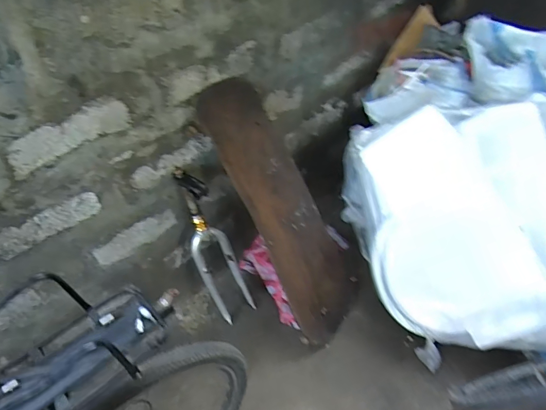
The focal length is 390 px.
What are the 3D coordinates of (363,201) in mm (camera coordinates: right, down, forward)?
(338, -13, 1448)

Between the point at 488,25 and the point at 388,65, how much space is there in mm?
402

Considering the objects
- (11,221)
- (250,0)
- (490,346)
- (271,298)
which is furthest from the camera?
(271,298)

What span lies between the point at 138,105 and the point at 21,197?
350 millimetres

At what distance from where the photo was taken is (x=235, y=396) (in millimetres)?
1092

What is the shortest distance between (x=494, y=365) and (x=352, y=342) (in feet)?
1.45

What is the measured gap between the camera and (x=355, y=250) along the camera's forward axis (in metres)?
1.64

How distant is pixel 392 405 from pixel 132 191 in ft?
3.40

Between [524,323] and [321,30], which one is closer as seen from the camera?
[524,323]

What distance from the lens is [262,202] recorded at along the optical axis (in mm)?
1213

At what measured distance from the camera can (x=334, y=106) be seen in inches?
62.73

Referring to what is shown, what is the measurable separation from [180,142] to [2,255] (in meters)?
0.53

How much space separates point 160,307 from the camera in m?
0.68

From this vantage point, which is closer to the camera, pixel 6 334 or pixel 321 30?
pixel 6 334

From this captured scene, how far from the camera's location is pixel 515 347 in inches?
45.34

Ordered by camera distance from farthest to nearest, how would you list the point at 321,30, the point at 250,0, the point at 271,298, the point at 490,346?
the point at 271,298 → the point at 321,30 → the point at 490,346 → the point at 250,0

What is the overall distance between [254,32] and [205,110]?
0.893ft

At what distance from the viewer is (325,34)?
134.9cm

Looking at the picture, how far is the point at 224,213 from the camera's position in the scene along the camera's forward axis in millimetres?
1499

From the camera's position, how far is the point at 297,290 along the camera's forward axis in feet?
4.29

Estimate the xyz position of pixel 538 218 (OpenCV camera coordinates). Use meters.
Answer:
(0.826, 0.042, 1.205)

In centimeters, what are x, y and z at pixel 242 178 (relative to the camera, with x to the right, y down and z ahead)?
(-9.1, -8.1, 116.9)

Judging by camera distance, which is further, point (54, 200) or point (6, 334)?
point (6, 334)
